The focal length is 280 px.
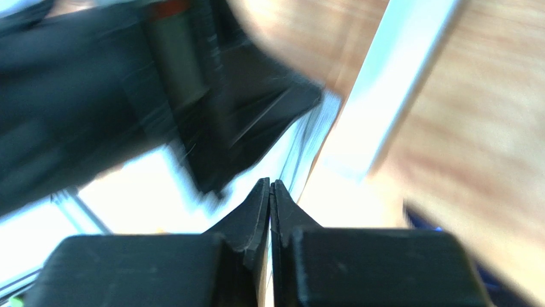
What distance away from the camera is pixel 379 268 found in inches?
1.24

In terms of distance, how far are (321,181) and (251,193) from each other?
111 mm

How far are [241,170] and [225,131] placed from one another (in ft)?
0.081

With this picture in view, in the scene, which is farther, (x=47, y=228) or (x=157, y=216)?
(x=47, y=228)

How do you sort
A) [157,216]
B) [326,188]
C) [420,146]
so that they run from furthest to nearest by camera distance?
[157,216]
[326,188]
[420,146]

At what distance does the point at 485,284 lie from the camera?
6.70 inches

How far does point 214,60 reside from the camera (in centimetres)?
9.7

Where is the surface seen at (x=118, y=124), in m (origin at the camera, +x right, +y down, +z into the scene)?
(-0.049, -0.009, 0.088)

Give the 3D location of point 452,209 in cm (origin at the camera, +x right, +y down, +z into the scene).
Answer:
(11.3, 3.5, 17.3)

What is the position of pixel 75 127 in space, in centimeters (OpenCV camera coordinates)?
(-6.0, -0.8, 8.3)

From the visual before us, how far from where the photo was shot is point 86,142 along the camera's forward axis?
0.282ft

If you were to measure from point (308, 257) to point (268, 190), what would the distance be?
10.0cm

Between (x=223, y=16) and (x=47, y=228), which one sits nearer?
(x=223, y=16)

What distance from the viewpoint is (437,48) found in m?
0.156

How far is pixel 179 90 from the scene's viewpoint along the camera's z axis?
9.1 cm

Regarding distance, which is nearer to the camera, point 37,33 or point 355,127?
point 37,33

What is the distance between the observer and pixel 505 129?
149 mm

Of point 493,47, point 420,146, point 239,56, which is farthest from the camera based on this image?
point 420,146

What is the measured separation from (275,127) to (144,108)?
77 mm

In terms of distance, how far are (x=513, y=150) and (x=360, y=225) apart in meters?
0.105

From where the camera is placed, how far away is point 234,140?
126mm

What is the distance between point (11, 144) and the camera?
0.247 ft

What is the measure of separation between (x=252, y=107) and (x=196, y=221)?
24.1 centimetres
